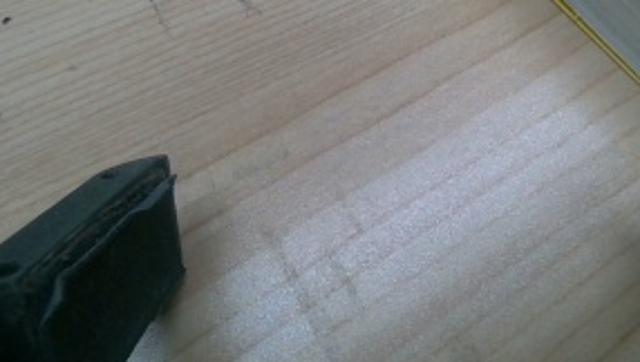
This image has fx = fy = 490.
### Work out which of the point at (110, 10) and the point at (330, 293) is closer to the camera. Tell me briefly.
The closer one is the point at (330, 293).

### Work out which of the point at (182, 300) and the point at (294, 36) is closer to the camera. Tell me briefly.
The closer one is the point at (182, 300).

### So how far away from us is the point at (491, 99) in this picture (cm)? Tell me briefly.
10.9 cm, roughly.

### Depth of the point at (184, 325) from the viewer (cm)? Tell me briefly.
I'd say 9.7 cm.

